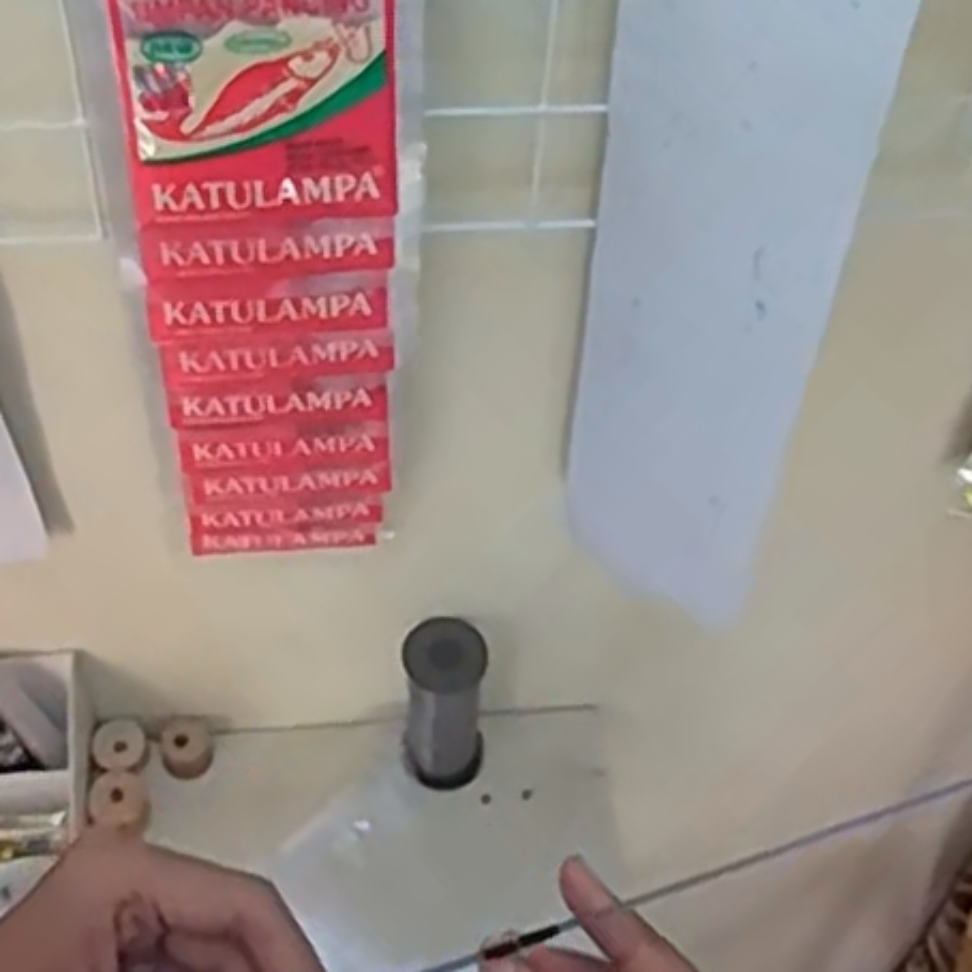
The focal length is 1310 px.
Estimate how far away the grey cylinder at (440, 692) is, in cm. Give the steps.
Edges: (444, 615), (444, 791)
True size ≈ 10.6 cm
Apparent size = 791 - 615 = 176 px
Depth = focal length * true size / apparent size = 1310 * 10.6 / 176 = 78.9 cm
